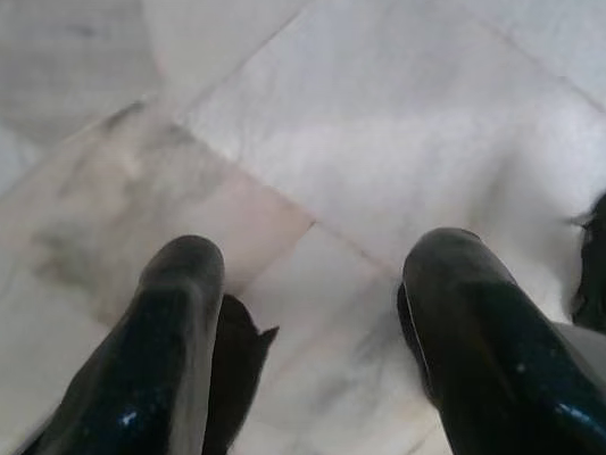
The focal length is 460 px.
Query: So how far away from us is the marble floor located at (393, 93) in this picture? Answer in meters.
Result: 0.581 meters.
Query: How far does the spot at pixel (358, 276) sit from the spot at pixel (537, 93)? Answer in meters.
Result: 0.312 meters.
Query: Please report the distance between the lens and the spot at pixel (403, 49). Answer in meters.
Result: 0.576 meters.
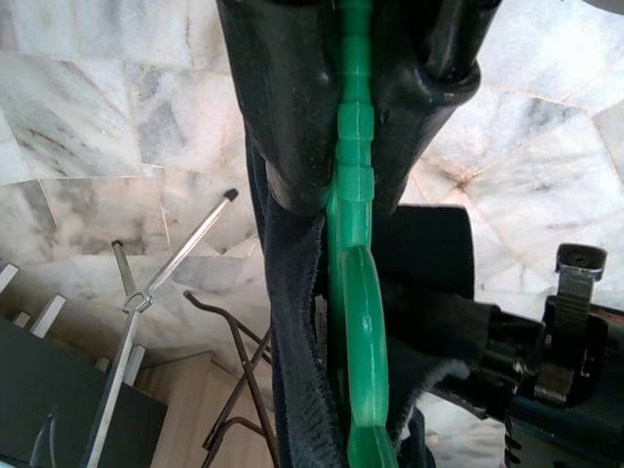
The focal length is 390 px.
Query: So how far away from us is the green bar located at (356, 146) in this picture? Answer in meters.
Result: 0.061 meters.
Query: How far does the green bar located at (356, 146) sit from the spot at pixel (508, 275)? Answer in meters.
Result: 1.334 meters.
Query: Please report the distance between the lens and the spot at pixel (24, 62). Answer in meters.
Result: 0.823 meters.
